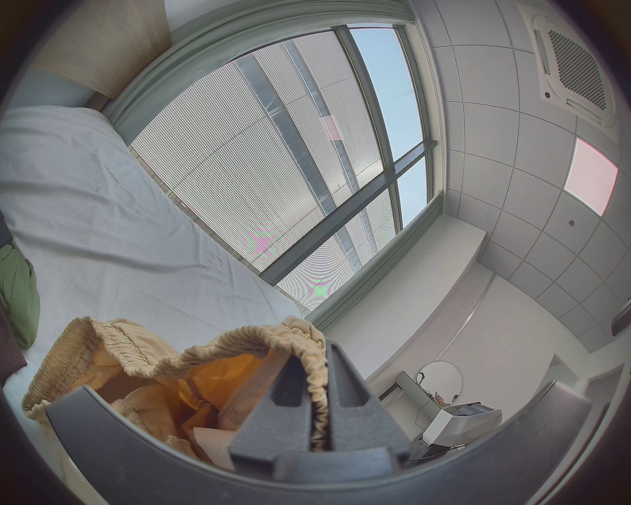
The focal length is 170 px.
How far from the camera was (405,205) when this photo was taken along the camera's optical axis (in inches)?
81.88

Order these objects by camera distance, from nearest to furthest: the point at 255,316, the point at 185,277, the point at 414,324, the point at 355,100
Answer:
the point at 185,277 → the point at 255,316 → the point at 355,100 → the point at 414,324

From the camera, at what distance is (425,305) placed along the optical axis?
1.765m

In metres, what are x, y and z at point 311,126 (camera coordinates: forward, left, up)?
(1.061, 0.025, 0.918)

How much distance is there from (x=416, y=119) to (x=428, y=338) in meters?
2.974

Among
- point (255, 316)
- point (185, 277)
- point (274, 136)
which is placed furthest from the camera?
point (274, 136)

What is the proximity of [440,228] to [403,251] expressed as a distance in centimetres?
84.5

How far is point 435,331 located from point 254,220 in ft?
9.178

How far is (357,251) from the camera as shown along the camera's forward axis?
74.49 inches

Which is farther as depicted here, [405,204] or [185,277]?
[405,204]

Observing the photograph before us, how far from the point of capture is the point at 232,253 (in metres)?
1.206

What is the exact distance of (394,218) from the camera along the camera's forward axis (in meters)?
2.061

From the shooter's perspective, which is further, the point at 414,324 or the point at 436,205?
the point at 436,205

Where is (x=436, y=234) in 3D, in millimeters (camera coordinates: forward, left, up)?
(2249, -1854, 281)

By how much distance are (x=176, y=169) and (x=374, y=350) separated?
7.712ft

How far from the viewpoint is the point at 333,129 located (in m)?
1.157

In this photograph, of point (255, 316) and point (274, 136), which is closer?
point (255, 316)

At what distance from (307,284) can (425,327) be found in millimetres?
1752

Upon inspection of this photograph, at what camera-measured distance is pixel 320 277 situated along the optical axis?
5.778 ft

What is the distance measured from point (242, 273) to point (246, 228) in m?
0.366

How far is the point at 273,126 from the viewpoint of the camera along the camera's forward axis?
0.936 m

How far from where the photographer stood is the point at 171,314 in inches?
12.37

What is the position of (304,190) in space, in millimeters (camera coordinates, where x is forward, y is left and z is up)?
(1296, 82, 493)
